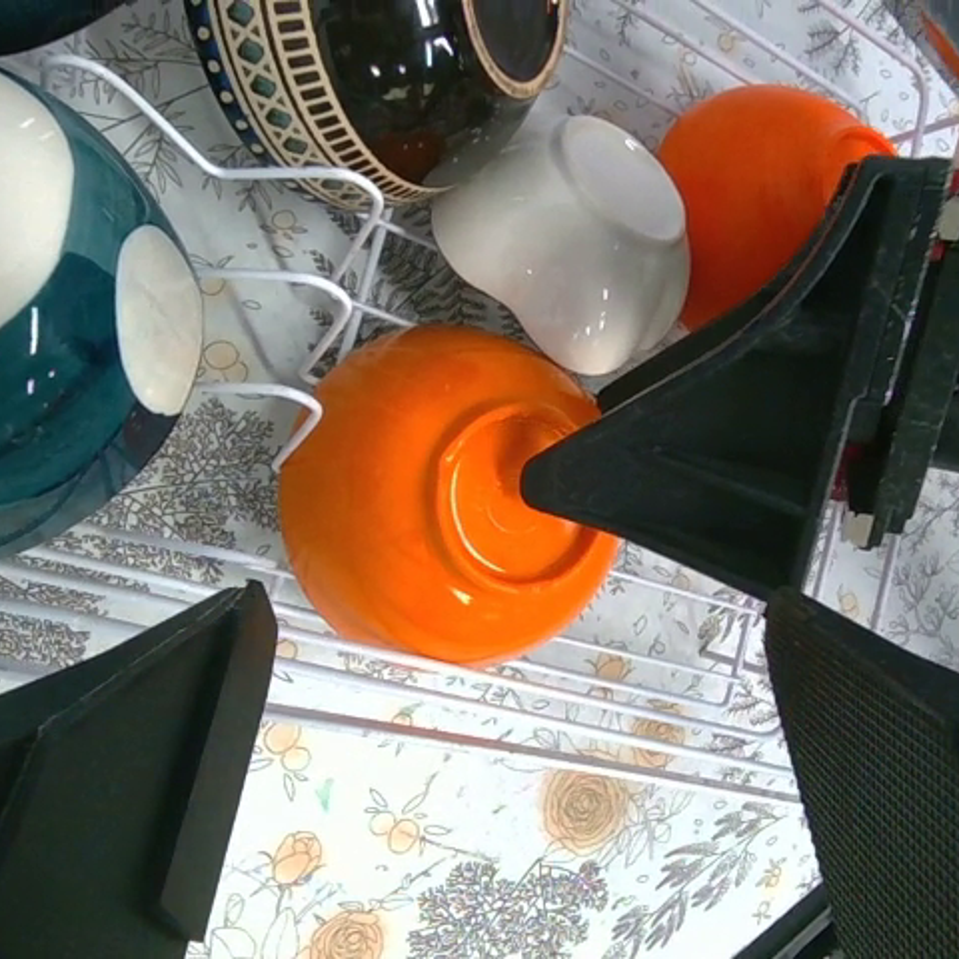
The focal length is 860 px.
Query: how far to the small bowl at (560,230) from the fingertips
1. 9.0 in
2. 13.8 in
3. 5.9 in
Result: 3
Query: Where is the orange bowl at (760,148) left-right relative to the gripper fingers, and how far?
1. right: 3.3 in
2. left: 3.3 in
Result: 1
Query: Question for the scene: gripper goes 6 in ahead in its facing direction — is the orange bowl at (760,148) still beyond it?
1. No
2. Yes
Result: 2
